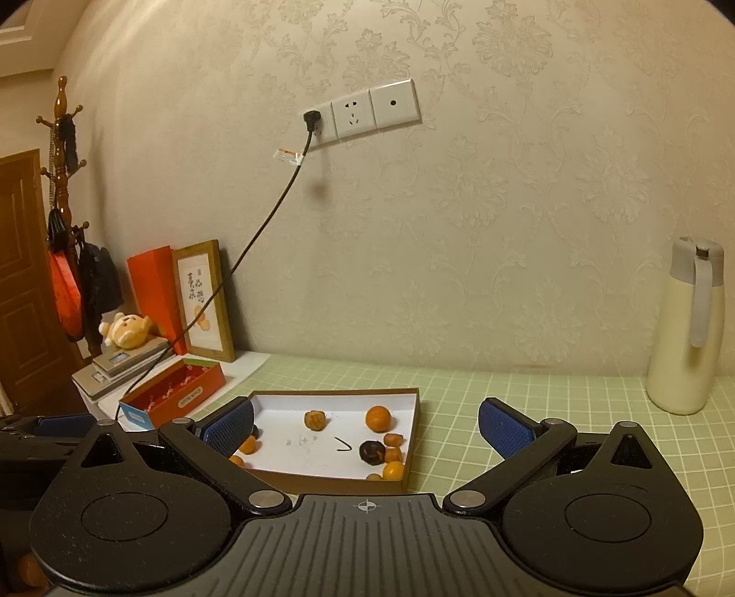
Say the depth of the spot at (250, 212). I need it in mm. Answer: ~799 millimeters
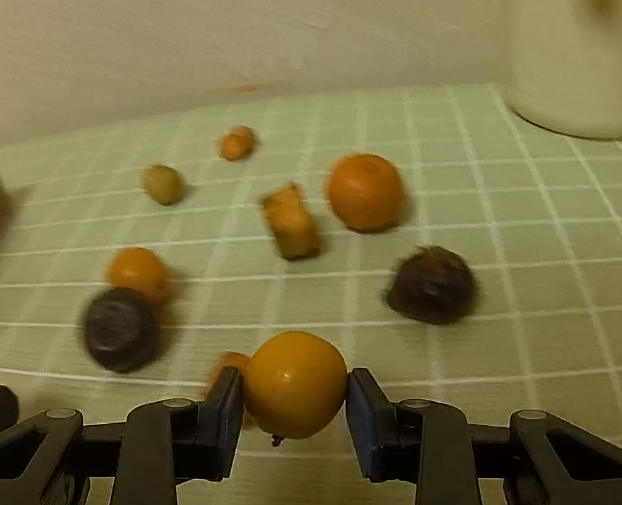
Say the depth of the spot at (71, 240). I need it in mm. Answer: ~331 millimeters
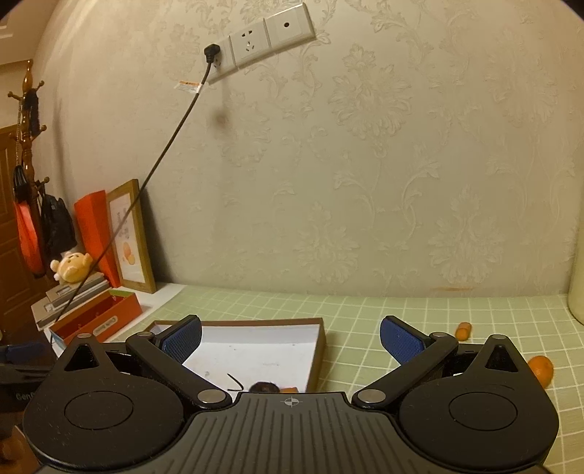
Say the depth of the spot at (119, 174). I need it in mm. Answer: ~771 millimeters
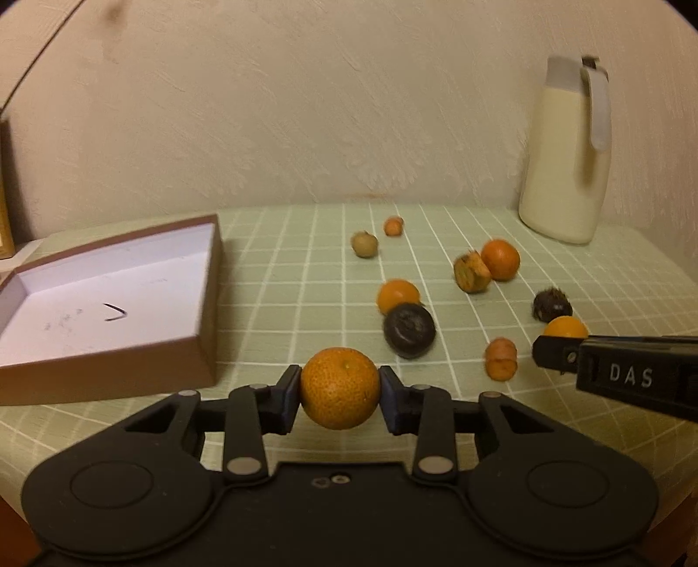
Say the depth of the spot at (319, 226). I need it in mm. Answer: ~402 millimeters
